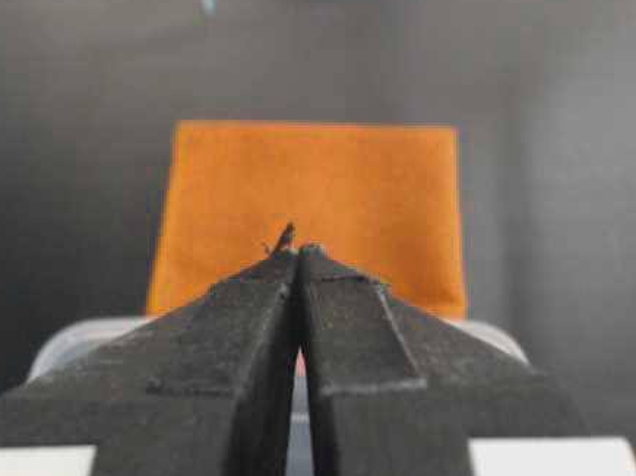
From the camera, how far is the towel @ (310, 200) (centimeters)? The z-distance from the camera to the towel @ (310, 200) is 51.1 centimeters.
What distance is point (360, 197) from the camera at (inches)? Point (360, 197) sits 20.1 inches from the camera.
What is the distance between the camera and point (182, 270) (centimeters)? The estimated depth of point (182, 270) from the camera is 49.7 centimeters.
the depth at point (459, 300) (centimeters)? From where the picture was taken, point (459, 300) is about 48.1 centimeters away.
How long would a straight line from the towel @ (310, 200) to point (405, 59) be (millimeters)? Taking depth into account, the towel @ (310, 200) and point (405, 59) are 121 millimeters apart.
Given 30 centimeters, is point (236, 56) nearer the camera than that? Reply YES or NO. NO
